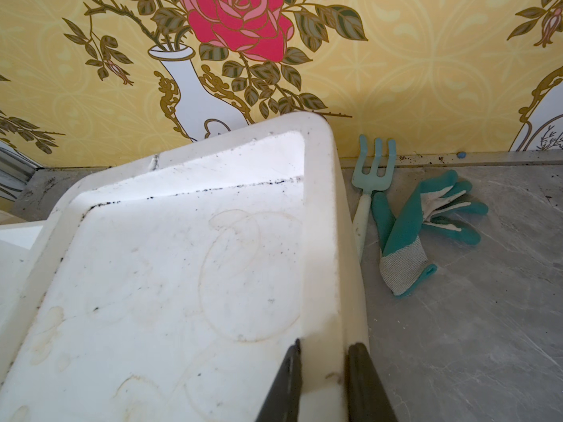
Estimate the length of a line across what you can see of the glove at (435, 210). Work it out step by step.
Real size: about 16.0 cm
Edges: (381, 251), (471, 185)
Size in pixels = sqrt((471 - 381)^2 + (251 - 185)^2) = 112 px
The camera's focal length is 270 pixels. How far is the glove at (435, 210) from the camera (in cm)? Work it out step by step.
Depth = focal length * real size / size in pixels = 270 * 16.0 / 112 = 38.6 cm
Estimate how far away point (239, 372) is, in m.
0.120
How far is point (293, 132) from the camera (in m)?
0.149
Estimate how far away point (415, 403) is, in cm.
29.6
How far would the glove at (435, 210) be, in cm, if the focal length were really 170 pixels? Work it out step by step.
Depth = focal length * real size / size in pixels = 170 * 16.0 / 112 = 24.3 cm
